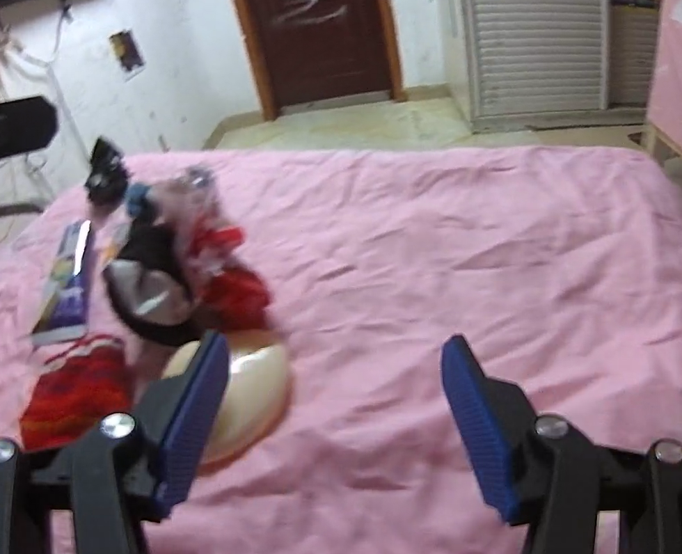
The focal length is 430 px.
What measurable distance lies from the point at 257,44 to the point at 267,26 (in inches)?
5.18

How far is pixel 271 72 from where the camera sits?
7.951 feet

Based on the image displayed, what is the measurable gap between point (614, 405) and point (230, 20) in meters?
2.67

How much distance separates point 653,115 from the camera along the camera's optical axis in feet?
4.13

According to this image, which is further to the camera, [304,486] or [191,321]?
[191,321]

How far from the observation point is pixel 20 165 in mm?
985

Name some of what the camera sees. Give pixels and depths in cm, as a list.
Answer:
- cream lid (251, 394): 17.5 cm

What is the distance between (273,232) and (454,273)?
0.12m

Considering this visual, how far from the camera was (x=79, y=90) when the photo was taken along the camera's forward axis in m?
1.24

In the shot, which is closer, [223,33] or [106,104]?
[106,104]

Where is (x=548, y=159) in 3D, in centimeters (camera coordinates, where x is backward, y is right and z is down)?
(-28.1, 15.3, -8.4)

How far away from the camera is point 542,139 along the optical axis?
182.2cm

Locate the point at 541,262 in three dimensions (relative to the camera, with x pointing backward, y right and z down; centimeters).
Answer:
(-21.1, 10.7, -0.6)

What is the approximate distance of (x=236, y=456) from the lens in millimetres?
162

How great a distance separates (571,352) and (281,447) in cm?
13.0

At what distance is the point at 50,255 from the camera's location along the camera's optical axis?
31.8 centimetres

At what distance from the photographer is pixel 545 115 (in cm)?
186.4

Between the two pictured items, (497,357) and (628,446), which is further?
(497,357)
